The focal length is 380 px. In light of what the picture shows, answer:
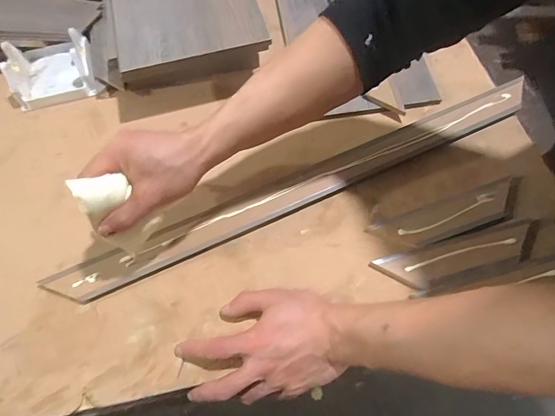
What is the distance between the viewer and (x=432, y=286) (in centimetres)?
40.8

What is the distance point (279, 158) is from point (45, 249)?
0.306m

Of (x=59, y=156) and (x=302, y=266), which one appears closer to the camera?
(x=302, y=266)

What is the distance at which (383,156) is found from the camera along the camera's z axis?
0.484 meters

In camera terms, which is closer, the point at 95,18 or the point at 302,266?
the point at 302,266

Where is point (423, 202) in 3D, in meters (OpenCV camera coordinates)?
(0.174, -0.007, 0.455)

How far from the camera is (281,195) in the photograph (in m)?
0.470

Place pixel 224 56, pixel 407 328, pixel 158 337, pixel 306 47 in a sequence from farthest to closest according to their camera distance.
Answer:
pixel 224 56 > pixel 158 337 > pixel 306 47 > pixel 407 328

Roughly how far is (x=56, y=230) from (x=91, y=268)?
8.4 cm

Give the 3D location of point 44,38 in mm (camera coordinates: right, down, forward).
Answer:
(-356, -259, 585)

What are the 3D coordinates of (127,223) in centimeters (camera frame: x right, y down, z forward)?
(-14.3, 1.4, 36.4)

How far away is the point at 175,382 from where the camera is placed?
1.250 ft

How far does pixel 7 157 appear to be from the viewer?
52.5 centimetres

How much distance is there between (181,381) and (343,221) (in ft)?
0.807

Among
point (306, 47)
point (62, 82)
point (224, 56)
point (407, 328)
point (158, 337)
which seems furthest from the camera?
point (62, 82)

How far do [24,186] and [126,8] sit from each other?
0.285 meters

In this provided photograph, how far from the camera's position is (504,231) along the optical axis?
0.430 meters

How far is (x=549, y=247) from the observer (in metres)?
0.421

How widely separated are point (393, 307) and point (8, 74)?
0.587 metres

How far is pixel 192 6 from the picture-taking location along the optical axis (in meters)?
0.512

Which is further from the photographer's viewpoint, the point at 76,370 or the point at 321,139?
the point at 321,139

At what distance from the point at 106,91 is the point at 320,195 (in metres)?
0.361

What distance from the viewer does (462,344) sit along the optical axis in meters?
0.255
